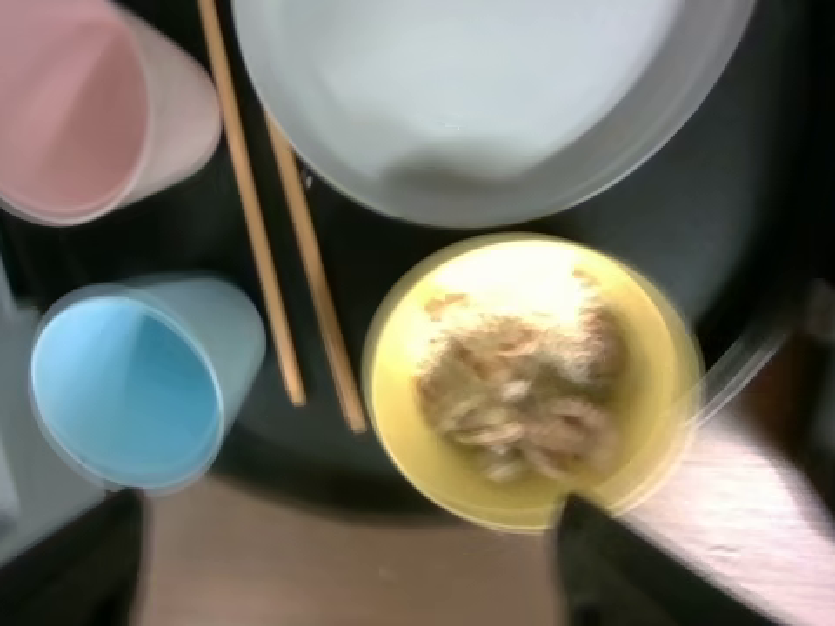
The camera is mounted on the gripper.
- which direction does the shallow black tray located at (693, 219) need to be dragged to reach the bowl located at (496, 261), right or left?
- Left
- In the camera's frame, what displacement brings the pink cup located at (82, 106) to where the bowl located at (496, 261) is? Give left/right, up/down and forward/back. Measure in m.
- 0.150 m right, 0.054 m down, 0.012 m forward
- Quick check: if the gripper pushes 0.066 m straight ahead, do the fingertips stop short of the shallow black tray located at (693, 219)?
- Yes
- Direction in the image for moving the shallow black tray located at (693, 219) to the pink cup? Answer up or down.
- Up
